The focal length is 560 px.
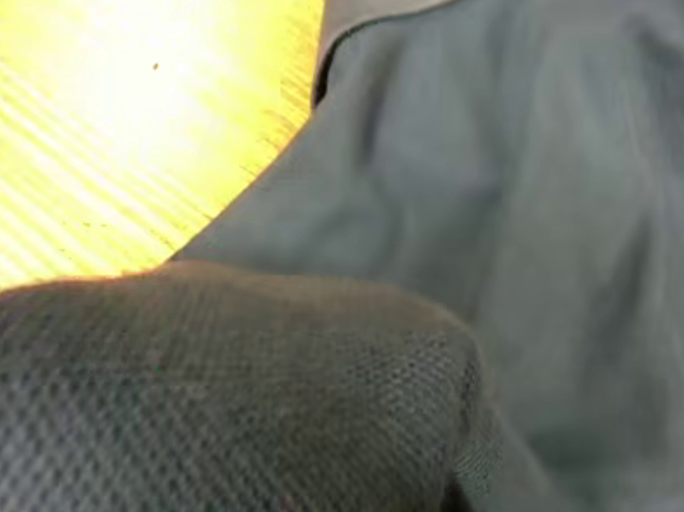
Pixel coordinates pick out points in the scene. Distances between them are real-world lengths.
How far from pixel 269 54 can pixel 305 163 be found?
0.050 m

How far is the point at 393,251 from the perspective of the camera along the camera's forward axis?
0.237 m

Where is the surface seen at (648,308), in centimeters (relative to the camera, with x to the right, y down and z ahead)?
(13.5, 2.3, 23.6)

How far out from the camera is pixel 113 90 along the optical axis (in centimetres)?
24.0

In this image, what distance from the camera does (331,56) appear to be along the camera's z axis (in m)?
0.242

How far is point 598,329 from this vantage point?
0.236 meters

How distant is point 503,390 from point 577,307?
0.049 meters

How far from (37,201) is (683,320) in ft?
0.917

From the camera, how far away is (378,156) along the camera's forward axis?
23.9cm

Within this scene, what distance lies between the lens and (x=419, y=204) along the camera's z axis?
23.8cm

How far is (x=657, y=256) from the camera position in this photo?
23.7 centimetres

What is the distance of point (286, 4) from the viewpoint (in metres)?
0.244

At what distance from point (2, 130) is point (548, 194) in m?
0.227

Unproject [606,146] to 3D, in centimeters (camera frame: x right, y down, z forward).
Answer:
(11.6, -4.8, 23.6)

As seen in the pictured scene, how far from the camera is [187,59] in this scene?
24.2 centimetres

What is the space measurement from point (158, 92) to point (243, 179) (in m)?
0.050

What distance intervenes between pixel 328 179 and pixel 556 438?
0.147m

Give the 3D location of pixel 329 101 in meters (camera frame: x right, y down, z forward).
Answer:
(-0.005, -0.065, 0.239)
